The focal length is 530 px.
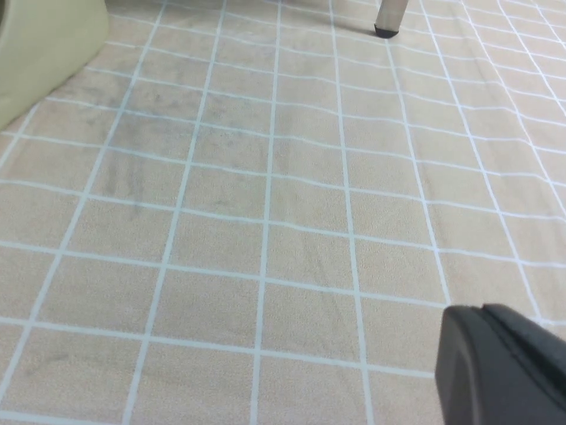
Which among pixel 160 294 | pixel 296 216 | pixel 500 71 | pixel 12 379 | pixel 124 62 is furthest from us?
pixel 500 71

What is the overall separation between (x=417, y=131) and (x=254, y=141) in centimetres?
12.2

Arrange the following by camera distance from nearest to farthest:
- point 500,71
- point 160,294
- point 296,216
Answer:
point 160,294, point 296,216, point 500,71

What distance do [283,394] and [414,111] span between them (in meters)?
0.252

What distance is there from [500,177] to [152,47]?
264 mm

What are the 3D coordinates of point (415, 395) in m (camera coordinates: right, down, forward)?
(0.059, 0.081, 0.238)

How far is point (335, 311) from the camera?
0.860ft

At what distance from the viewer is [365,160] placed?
35.1 cm

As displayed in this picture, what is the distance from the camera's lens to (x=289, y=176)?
1.072ft

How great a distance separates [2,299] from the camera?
23.2 centimetres

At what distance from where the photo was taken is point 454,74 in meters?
0.455

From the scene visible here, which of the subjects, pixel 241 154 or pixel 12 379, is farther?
pixel 241 154

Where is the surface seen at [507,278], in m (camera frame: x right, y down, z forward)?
(0.123, 0.036, 0.299)

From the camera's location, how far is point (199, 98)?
36.7 centimetres

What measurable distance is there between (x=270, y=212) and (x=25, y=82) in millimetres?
161

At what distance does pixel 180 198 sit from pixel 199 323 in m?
0.081

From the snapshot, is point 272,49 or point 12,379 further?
point 272,49

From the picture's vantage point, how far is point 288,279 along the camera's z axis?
0.270 m

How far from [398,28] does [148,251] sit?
324mm

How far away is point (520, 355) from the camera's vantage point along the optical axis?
0.091m

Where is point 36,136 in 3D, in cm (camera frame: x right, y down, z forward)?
(-14.4, -4.5, 31.0)

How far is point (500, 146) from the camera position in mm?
390

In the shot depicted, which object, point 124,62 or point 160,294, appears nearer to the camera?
point 160,294
